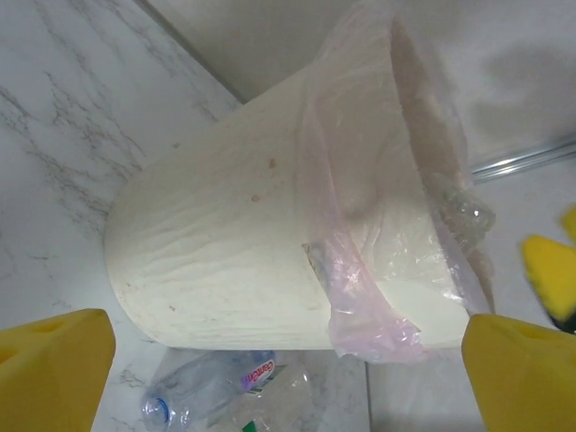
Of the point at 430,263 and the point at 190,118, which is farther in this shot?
the point at 190,118

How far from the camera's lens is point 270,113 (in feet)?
0.83

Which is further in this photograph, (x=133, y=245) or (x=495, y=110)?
(x=495, y=110)

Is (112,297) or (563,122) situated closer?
(112,297)

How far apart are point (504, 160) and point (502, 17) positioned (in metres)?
0.37

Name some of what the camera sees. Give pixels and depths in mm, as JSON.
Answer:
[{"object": "liner", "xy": [356, 284], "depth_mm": 211}]

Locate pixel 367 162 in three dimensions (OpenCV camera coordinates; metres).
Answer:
(0.041, -0.028, 0.192)

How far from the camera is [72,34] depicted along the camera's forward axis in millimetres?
383

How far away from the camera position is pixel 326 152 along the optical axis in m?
0.21

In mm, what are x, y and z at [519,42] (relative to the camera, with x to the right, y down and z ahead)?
(351, -263, 556)

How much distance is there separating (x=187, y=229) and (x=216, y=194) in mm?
39

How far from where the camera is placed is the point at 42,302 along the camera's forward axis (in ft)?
0.96

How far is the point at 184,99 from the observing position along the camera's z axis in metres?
0.51

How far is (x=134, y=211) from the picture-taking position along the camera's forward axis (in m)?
0.33

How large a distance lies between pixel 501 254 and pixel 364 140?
0.70m

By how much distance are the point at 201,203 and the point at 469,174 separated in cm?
29.4

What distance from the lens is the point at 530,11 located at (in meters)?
0.51

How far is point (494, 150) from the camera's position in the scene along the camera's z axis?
2.593 feet
